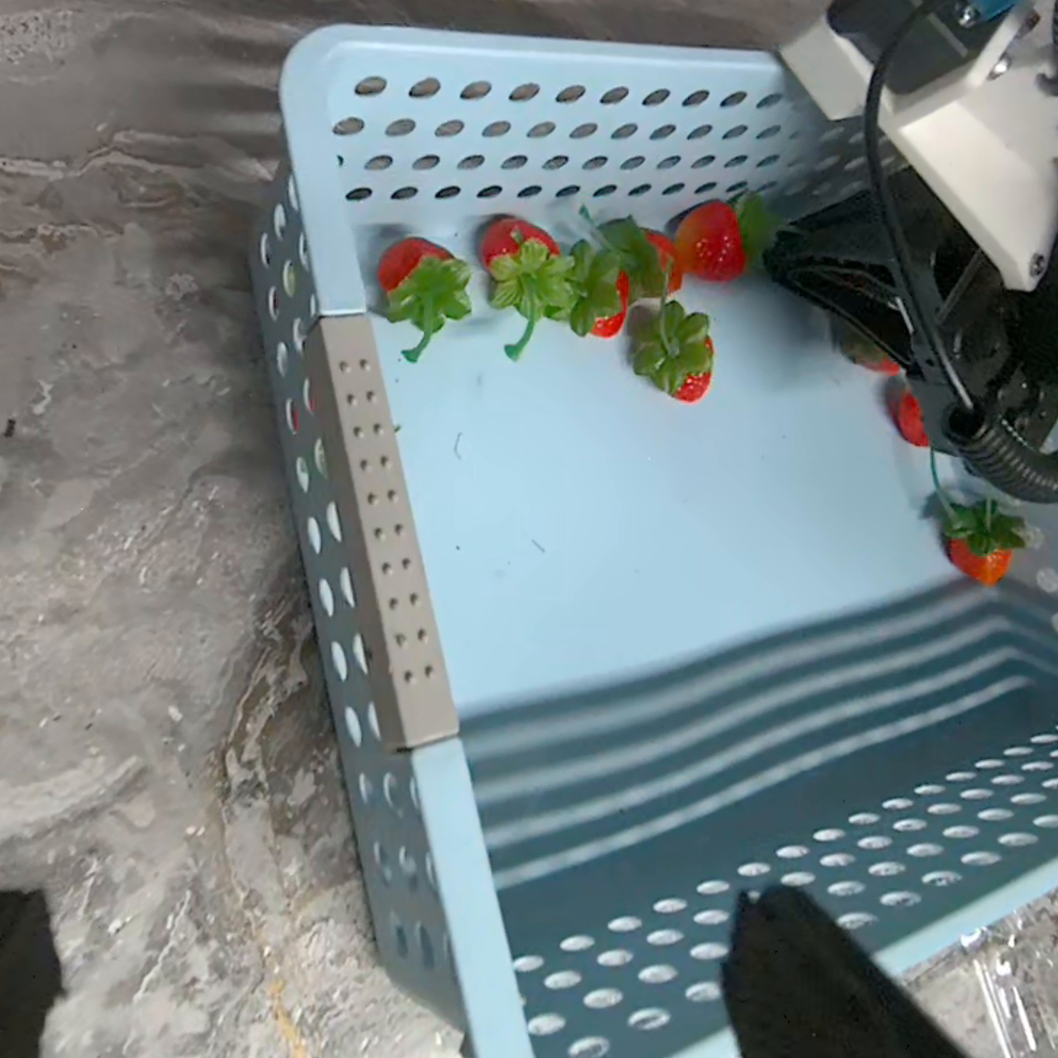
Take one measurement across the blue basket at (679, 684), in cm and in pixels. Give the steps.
Actual span ~ 23.1 cm
Edges: (440, 32), (931, 952)
Span in the image = sqrt((931 - 440)**2 + (952 - 32)**2) = 1043 px
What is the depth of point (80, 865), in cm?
22.5
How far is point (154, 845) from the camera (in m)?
0.232
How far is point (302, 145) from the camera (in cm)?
22.0
